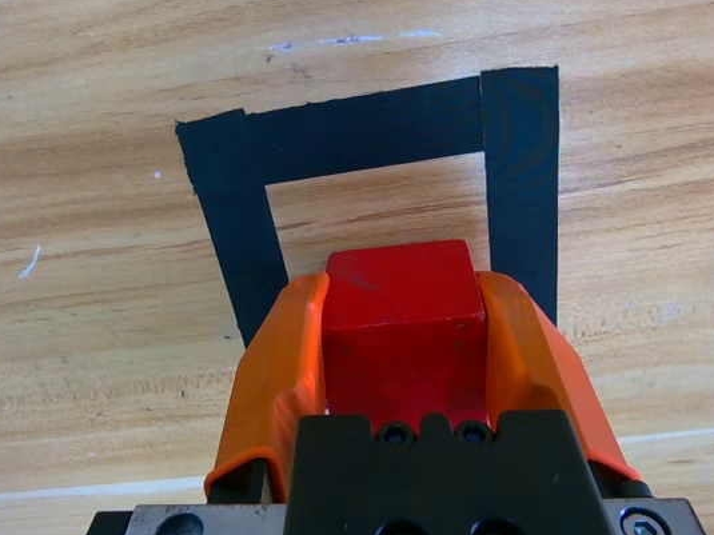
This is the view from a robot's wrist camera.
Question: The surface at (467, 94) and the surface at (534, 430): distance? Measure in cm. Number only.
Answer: 9.2

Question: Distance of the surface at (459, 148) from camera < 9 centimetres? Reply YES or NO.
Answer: NO

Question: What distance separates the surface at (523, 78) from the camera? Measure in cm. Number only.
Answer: 13.4

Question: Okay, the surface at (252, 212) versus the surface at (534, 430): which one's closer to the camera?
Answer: surface at (534, 430)

